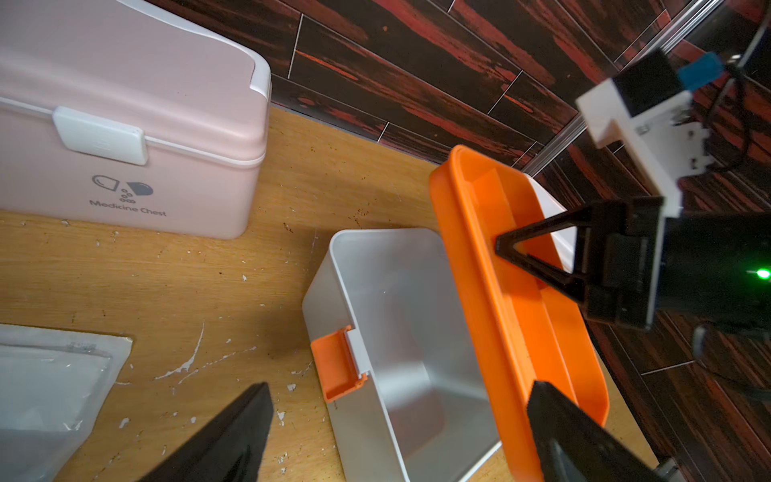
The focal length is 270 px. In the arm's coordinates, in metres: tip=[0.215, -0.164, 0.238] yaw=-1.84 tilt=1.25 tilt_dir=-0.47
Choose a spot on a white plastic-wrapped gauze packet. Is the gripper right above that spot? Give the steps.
White plastic-wrapped gauze packet: pixel (89, 360)
Going straight down, the gripper lands at: (263, 460)
Error right in the picture ~ -0.155 m
Error up in the picture ~ 0.056 m
Picture right, in the arm's axes = (cos(yaw), sin(yaw)) = (cos(-1.84), sin(-1.84)) = (-0.266, -0.964)
Picture up, in the arm's axes = (-sin(yaw), cos(yaw)) = (0.964, -0.266)
Move = error right * picture right + error up * picture up = -0.155 * (-0.266, -0.964) + 0.056 * (0.964, -0.266) = (0.095, 0.135) m
New position = tip + move = (0.215, -0.164) + (0.095, 0.135) = (0.310, -0.029) m
Distance to move = sqrt(0.095**2 + 0.135**2) = 0.165 m
Lined up (within 0.02 m)? 0.165 >= 0.02, so no
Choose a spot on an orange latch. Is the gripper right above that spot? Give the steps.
Orange latch: pixel (335, 367)
Going straight down, the gripper lands at: (263, 460)
Error right in the picture ~ 0.020 m
Error up in the picture ~ 0.048 m
Picture right, in the arm's axes = (cos(yaw), sin(yaw)) = (cos(-1.84), sin(-1.84)) = (-0.266, -0.964)
Picture up, in the arm's axes = (-sin(yaw), cos(yaw)) = (0.964, -0.266)
Move = error right * picture right + error up * picture up = 0.020 * (-0.266, -0.964) + 0.048 * (0.964, -0.266) = (0.041, -0.032) m
New position = tip + move = (0.215, -0.164) + (0.041, -0.032) = (0.256, -0.196) m
Distance to move = sqrt(0.041**2 + (-0.032)**2) = 0.052 m
Lined up (within 0.02 m)? 0.052 >= 0.02, so no
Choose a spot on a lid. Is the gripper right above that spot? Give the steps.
Lid: pixel (119, 61)
Going straight down, the gripper lands at: (263, 460)
Error right in the picture ~ -0.202 m
Error up in the picture ~ 0.212 m
Picture right, in the arm's axes = (cos(yaw), sin(yaw)) = (cos(-1.84), sin(-1.84)) = (-0.266, -0.964)
Picture up, in the arm's axes = (-sin(yaw), cos(yaw)) = (0.964, -0.266)
Move = error right * picture right + error up * picture up = -0.202 * (-0.266, -0.964) + 0.212 * (0.964, -0.266) = (0.258, 0.138) m
New position = tip + move = (0.215, -0.164) + (0.258, 0.138) = (0.473, -0.026) m
Distance to move = sqrt(0.258**2 + 0.138**2) = 0.293 m
Lined up (within 0.02 m)? 0.293 >= 0.02, so no
